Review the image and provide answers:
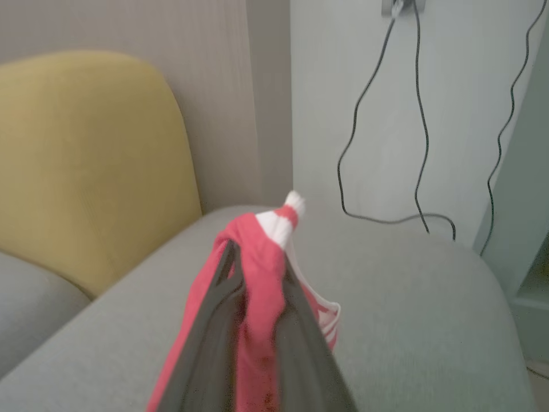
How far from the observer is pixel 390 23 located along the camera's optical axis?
1.983 feet

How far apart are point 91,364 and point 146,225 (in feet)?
1.021

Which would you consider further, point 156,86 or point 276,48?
point 276,48

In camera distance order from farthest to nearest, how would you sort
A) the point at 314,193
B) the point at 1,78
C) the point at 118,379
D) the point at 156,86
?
the point at 314,193, the point at 156,86, the point at 1,78, the point at 118,379

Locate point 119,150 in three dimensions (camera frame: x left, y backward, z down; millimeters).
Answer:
(265, -462, -95)

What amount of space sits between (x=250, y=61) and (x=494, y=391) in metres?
0.592

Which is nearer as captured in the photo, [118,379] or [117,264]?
[118,379]

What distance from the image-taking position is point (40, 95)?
381mm

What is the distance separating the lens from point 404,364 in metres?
0.274

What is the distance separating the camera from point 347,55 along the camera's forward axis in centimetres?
66.5

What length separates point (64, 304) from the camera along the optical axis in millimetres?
451

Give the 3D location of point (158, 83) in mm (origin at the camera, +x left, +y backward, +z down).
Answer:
(233, -549, -245)

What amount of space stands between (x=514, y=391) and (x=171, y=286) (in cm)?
38.8

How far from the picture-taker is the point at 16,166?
414 millimetres

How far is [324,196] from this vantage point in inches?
33.36

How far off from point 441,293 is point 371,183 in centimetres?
44.8

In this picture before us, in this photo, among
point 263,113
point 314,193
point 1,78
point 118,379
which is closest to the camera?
point 118,379

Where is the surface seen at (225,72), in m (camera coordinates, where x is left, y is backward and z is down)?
(0.099, -0.569, -0.269)

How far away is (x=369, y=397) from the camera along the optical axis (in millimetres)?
243

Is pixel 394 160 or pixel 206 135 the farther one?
pixel 394 160

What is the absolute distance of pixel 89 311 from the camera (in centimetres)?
33.5

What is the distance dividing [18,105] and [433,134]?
0.795 metres

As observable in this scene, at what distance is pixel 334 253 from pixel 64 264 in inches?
19.68
